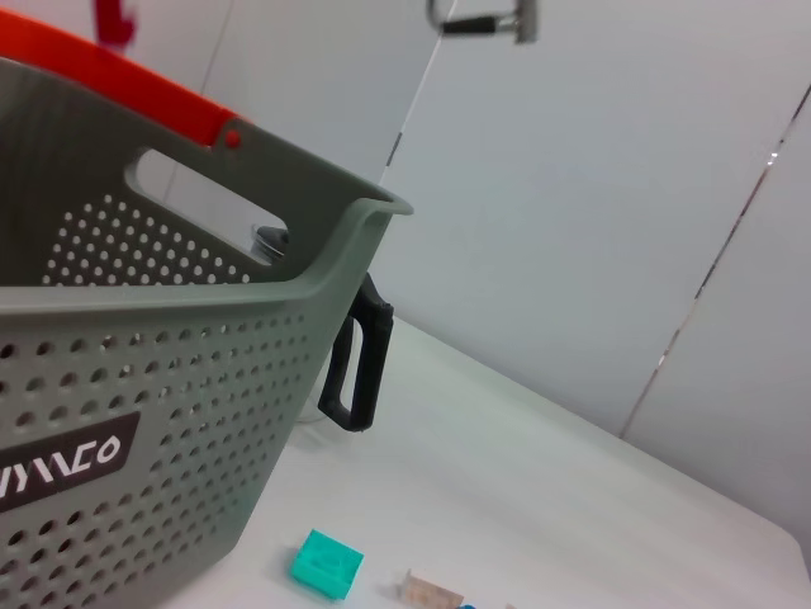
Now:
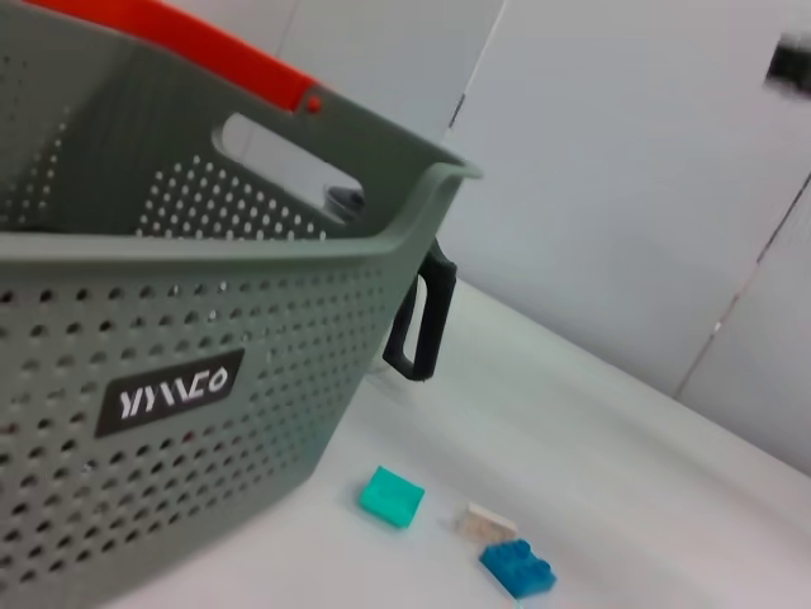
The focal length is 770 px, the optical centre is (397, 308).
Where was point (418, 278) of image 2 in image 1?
[353, 322]
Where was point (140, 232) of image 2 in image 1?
[47, 279]
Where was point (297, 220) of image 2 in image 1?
[217, 262]
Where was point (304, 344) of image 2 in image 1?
[216, 401]
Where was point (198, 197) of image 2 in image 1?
[110, 239]
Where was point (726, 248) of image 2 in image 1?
[665, 283]
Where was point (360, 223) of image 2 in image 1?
[282, 265]
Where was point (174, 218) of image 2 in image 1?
[84, 263]
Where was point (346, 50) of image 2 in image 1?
[275, 86]
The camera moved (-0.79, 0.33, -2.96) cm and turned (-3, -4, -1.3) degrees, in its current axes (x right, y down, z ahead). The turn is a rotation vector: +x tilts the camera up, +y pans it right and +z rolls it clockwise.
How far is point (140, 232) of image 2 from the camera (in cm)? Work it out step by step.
In image 1: (47, 279)
Lens distortion: small
Without the rotation = (47, 279) rotated by (3, 4, 1.3) degrees = (110, 233)
Parallax in x = 110 - 140 = -30 px
Pixels from centre = 110 - 397 = -287 px
Depth = (focal length × move right - pixels from centre × move ahead) / parallax = (770 × (-0.79) - (-287) × (-2.96)) / (-30) = (-608.3 - 849.52) / (-30) = -1457.82 / (-30) = 48.6 cm
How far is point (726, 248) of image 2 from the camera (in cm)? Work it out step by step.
In image 1: (665, 283)
Lens distortion: small
Without the rotation = (665, 283) rotated by (3, 4, 1.3) degrees = (729, 248)
Parallax in x = 729 - 726 = 3 px, too small to triangulate
Estimated depth ≈ 85.5 cm
